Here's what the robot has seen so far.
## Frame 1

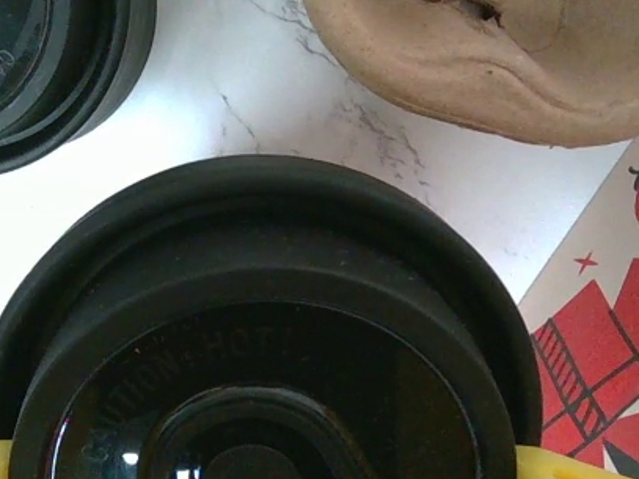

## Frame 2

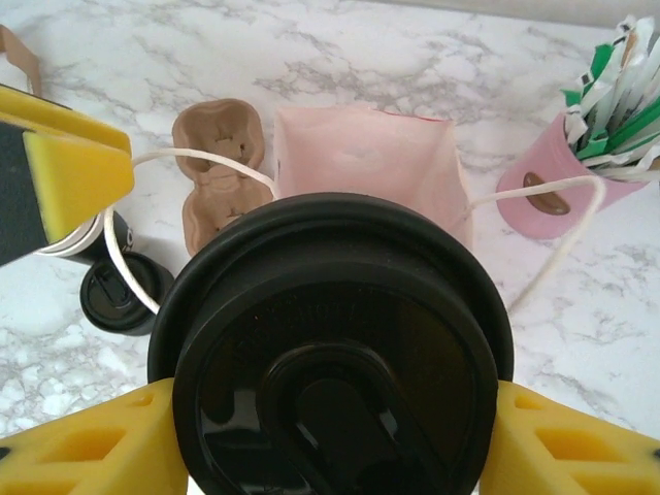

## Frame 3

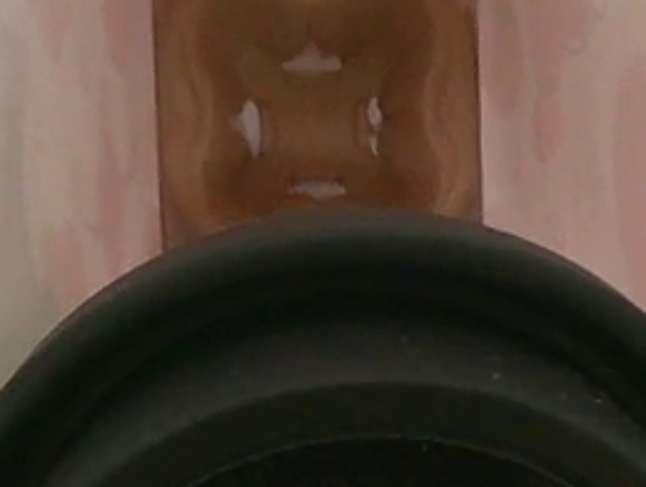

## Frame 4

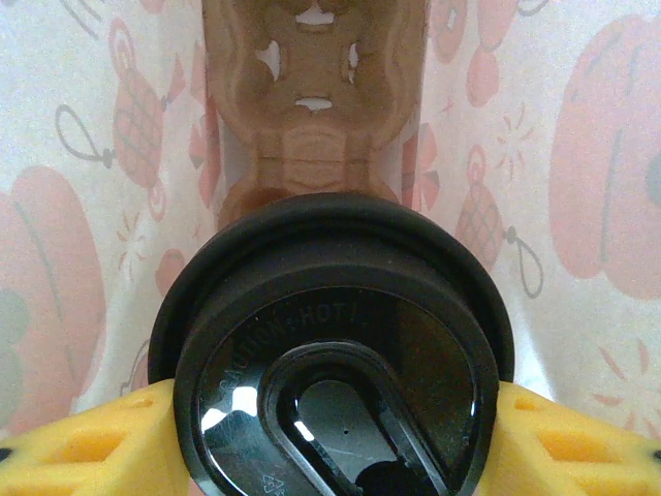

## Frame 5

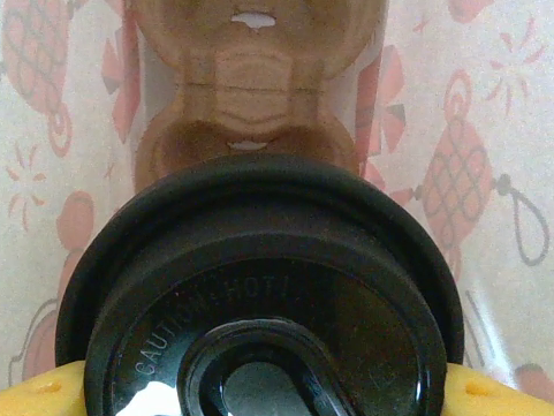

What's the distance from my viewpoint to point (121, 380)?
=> 7.7 cm.
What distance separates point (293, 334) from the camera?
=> 7.6 cm.
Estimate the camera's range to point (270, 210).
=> 8.1 cm.
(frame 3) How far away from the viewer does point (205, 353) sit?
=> 8.6 cm.
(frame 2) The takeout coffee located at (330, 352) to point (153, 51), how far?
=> 64.6 cm.
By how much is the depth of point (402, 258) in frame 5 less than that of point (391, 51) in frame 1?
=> 4.6 cm.
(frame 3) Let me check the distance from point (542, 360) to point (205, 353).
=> 3.0 cm.
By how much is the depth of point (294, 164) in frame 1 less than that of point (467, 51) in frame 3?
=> 25.3 cm.
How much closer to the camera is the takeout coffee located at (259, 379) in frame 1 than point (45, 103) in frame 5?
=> 4.0 cm.
